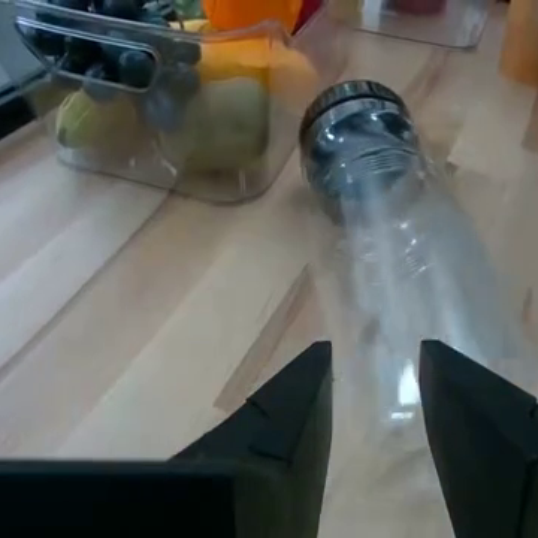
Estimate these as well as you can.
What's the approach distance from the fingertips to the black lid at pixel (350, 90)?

18.6cm

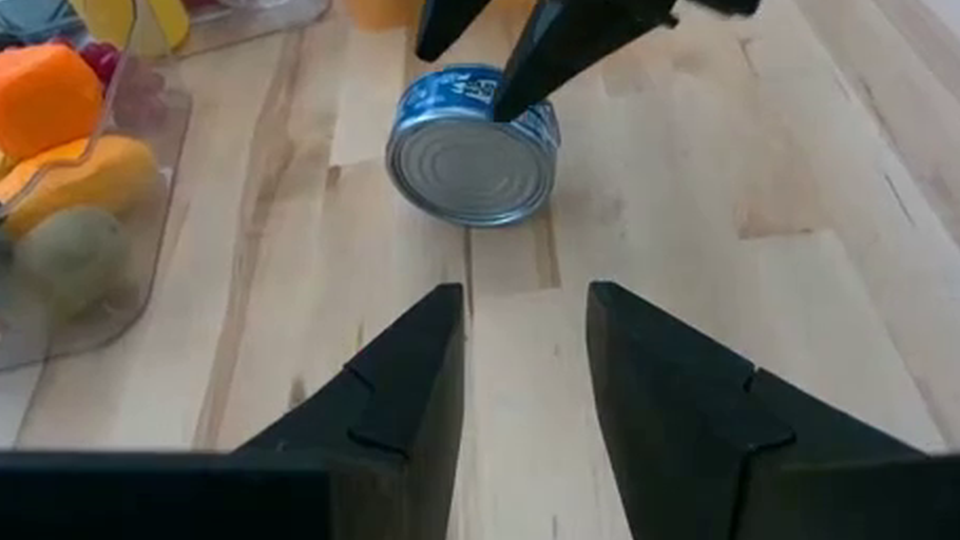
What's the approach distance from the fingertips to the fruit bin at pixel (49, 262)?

20.4cm

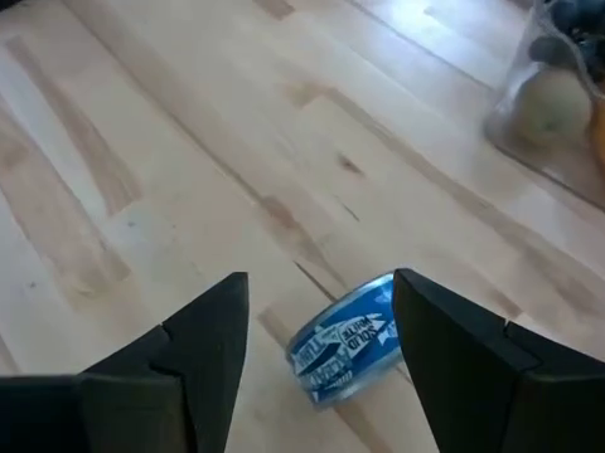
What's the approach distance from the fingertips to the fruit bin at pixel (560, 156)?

20.6cm

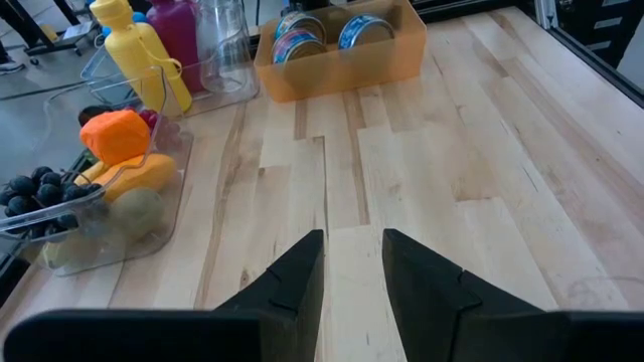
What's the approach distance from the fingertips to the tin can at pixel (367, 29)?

41.3cm

